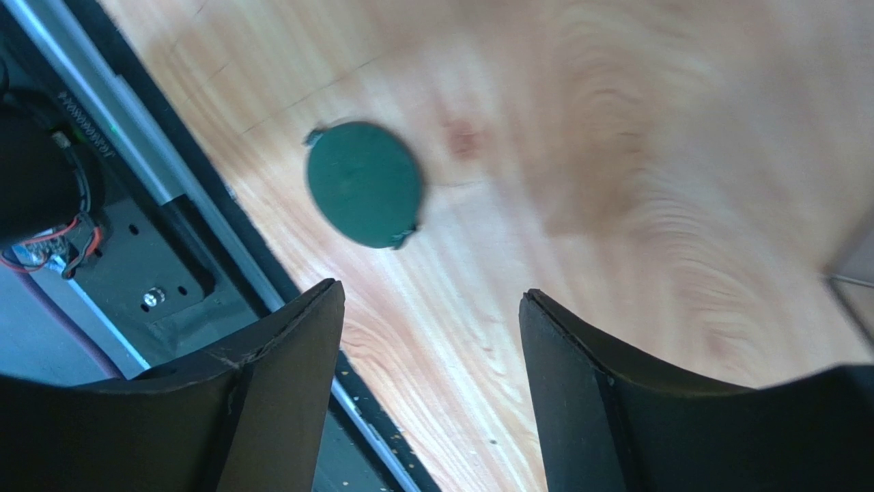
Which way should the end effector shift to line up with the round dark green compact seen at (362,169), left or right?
Left.
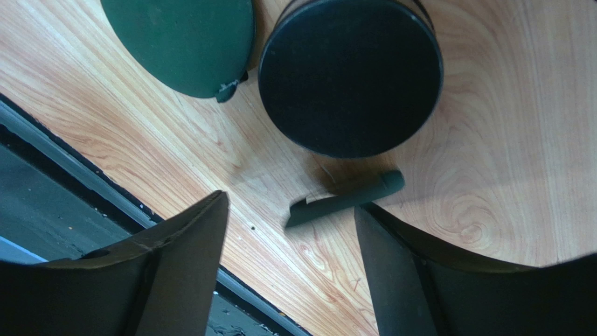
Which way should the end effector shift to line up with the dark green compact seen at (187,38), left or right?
Left.
